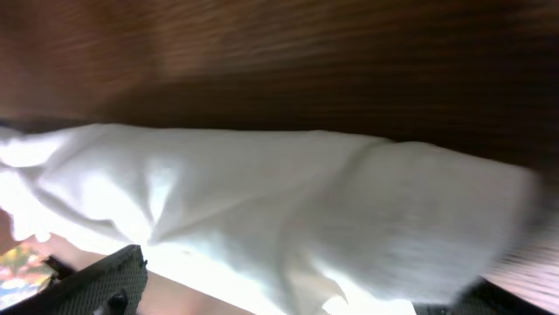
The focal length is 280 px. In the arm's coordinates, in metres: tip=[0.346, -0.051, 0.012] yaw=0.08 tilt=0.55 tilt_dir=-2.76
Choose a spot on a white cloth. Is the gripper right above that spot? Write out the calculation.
White cloth: pixel (286, 220)
Spot straight below the gripper: (276, 260)
Offset right in the image ≈ 0.001 m
Offset up in the image ≈ 0.017 m
Image right, in the arm's axes = (cos(yaw), sin(yaw)) = (cos(0.08), sin(0.08)) = (0.997, 0.080)
Image up, in the arm's axes = (-sin(yaw), cos(yaw)) = (-0.080, 0.997)
Move = offset right · image right + offset up · image up = 0.001 · (0.997, 0.080) + 0.017 · (-0.080, 0.997) = (0.000, 0.017) m
Goal = tip + move = (0.346, -0.051) + (0.000, 0.017) = (0.346, -0.034) m
Distance to move = √(0.000² + 0.017²) = 0.017 m
Lined up (within 0.02 m)? 0.017 < 0.02, so yes
